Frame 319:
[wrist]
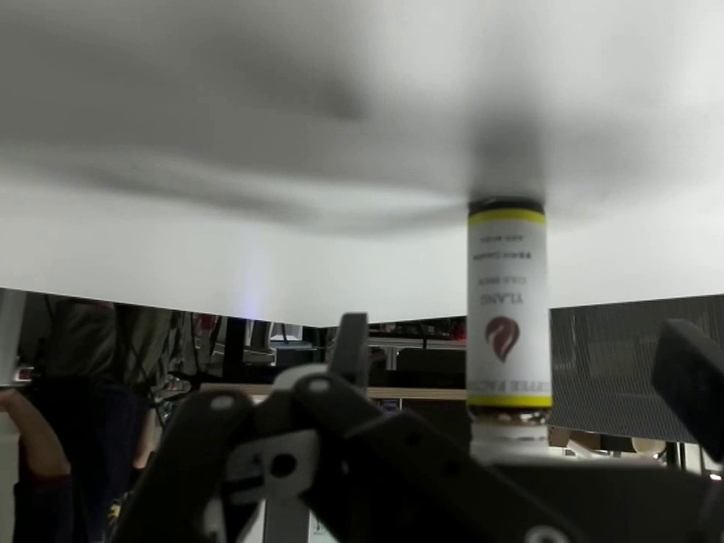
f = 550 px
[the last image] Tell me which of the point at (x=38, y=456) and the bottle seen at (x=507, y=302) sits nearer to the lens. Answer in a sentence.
That would be the bottle seen at (x=507, y=302).
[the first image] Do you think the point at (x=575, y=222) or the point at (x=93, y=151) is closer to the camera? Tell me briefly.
Looks like the point at (x=93, y=151).
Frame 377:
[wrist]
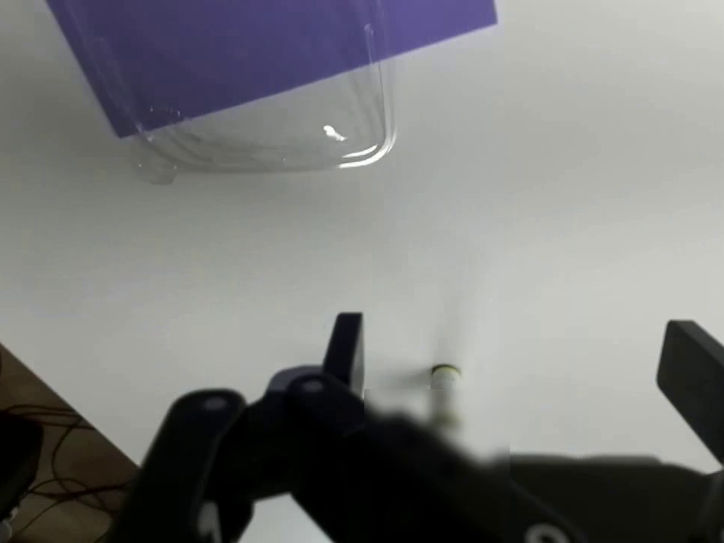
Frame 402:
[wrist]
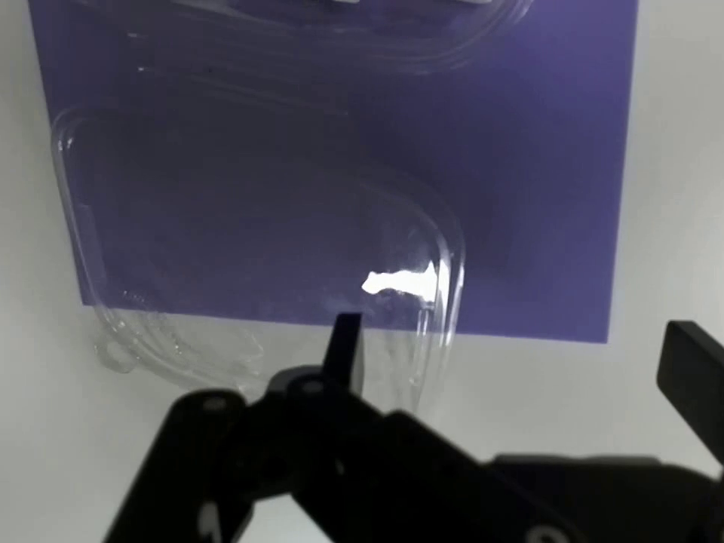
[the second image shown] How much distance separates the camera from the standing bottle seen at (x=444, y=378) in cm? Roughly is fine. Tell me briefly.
Close to 44 cm.
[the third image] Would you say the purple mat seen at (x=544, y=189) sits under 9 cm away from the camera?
Nope
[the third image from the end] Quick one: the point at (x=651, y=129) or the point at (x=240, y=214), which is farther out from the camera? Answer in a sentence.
I think the point at (x=240, y=214).
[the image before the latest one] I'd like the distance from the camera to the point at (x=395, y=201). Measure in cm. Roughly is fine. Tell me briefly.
About 38 cm from the camera.
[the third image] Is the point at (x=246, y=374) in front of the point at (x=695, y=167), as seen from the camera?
Nope
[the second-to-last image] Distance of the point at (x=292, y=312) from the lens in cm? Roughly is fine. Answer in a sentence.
The point at (x=292, y=312) sits about 44 cm away.
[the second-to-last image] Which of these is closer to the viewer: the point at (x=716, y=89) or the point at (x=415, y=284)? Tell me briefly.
The point at (x=716, y=89).
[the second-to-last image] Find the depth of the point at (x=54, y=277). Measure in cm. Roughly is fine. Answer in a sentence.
I'd estimate 46 cm.
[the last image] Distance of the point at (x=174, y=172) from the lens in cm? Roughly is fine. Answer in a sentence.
It's about 27 cm away.
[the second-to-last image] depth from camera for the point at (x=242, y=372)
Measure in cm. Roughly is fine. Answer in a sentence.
The point at (x=242, y=372) sits about 48 cm away.
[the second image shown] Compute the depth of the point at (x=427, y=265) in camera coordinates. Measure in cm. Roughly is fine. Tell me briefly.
Depth: 40 cm.
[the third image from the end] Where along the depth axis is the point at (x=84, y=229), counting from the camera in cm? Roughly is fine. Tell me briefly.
About 22 cm.
